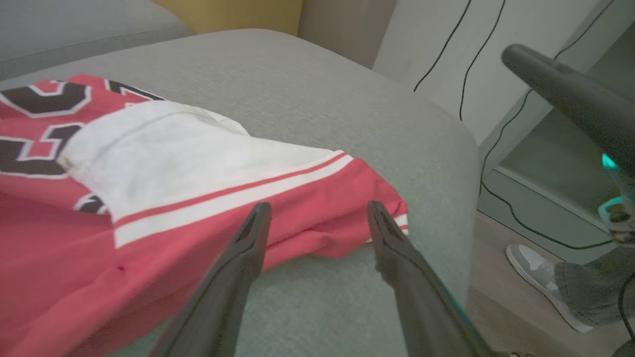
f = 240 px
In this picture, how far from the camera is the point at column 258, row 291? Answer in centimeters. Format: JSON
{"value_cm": 14.3}

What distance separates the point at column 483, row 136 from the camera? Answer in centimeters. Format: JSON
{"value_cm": 90.6}

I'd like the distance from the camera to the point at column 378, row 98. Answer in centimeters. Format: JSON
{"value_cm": 37.1}

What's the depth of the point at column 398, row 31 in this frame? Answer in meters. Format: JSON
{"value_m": 0.861}

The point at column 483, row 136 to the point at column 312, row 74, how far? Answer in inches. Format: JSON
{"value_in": 33.0}

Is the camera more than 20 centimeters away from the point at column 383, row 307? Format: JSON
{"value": false}

